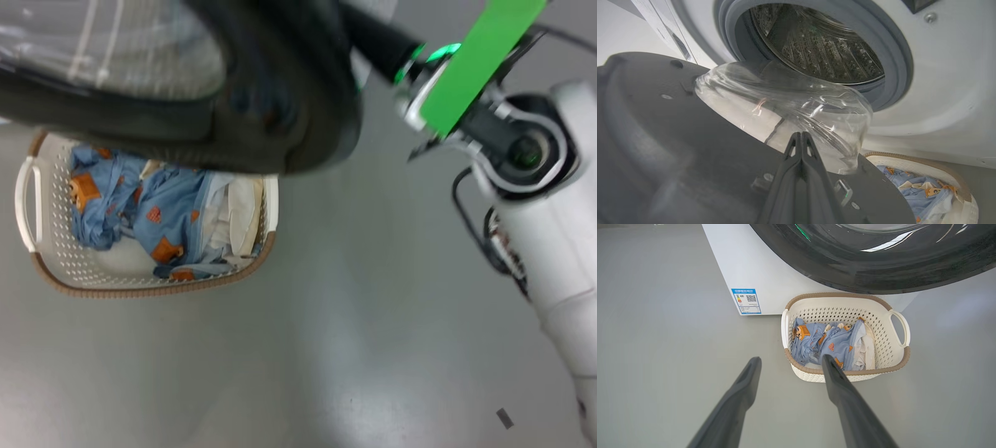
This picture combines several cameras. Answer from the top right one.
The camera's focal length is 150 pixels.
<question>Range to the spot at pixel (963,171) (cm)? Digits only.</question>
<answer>26.0</answer>
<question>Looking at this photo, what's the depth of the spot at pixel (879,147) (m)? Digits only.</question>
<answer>0.437</answer>
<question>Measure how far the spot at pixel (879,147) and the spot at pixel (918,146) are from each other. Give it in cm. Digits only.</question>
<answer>12.1</answer>
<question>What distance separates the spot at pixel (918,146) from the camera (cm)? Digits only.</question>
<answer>32.1</answer>
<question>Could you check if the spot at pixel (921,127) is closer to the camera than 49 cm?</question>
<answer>Yes</answer>
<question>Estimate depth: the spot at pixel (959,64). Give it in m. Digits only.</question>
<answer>0.114</answer>
